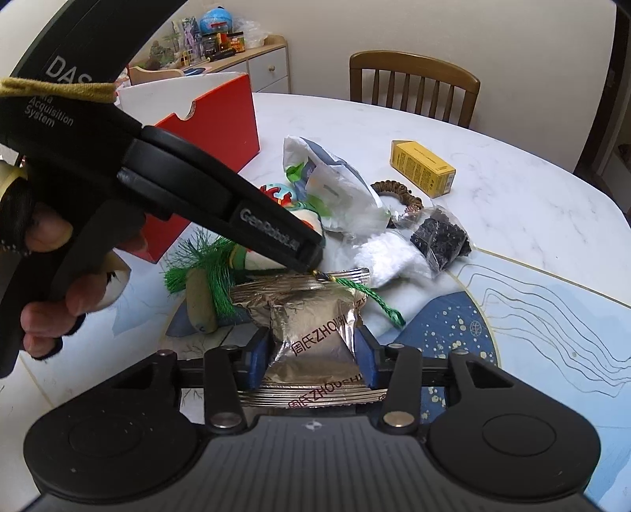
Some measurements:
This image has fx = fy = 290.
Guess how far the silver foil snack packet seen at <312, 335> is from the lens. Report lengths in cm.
13.4 cm
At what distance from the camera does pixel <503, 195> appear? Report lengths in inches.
11.7 in
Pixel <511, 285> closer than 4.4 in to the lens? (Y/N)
N
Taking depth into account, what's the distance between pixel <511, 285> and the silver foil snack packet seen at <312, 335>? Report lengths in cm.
19.2 cm
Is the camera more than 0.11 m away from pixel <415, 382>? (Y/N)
N
